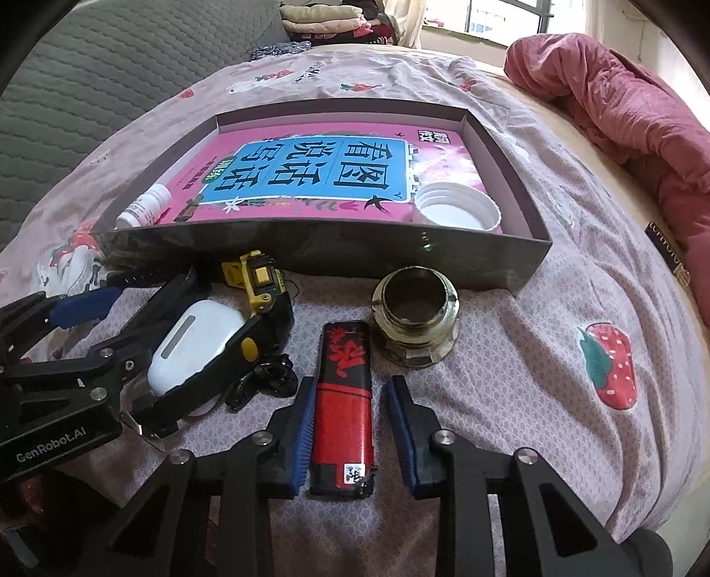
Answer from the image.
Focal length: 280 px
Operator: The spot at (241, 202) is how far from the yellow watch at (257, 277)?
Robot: It comes to 3.9 in.
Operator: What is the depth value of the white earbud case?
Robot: I'd estimate 4.3 in.
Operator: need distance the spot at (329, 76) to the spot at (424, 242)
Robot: I get 21.1 in.
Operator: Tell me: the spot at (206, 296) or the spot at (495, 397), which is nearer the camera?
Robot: The closer one is the spot at (495, 397).
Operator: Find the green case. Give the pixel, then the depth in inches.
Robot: I can't see the green case here.
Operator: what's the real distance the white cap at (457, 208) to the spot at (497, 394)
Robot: Straight line: 4.1 in.
